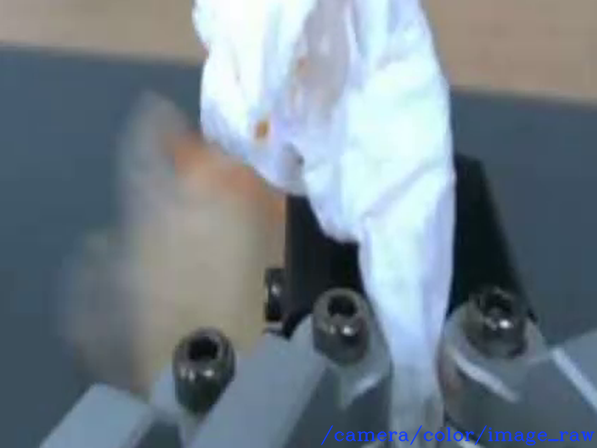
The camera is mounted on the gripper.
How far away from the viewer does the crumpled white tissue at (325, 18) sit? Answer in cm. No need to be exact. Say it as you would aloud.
Eleven centimetres.
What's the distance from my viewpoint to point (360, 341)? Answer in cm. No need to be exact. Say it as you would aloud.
Ten centimetres.
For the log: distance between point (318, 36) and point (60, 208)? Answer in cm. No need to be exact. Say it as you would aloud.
Eighteen centimetres.
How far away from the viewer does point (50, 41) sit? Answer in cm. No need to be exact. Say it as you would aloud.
Thirty-three centimetres.
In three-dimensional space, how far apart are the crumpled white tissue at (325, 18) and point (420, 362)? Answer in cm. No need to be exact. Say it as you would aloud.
Four centimetres.
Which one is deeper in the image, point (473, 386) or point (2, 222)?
Point (2, 222).
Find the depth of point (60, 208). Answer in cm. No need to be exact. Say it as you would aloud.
Twenty-six centimetres.
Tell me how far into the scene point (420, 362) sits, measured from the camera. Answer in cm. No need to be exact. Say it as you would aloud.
Ten centimetres.
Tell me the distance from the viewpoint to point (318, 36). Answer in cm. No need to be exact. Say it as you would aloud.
Eleven centimetres.
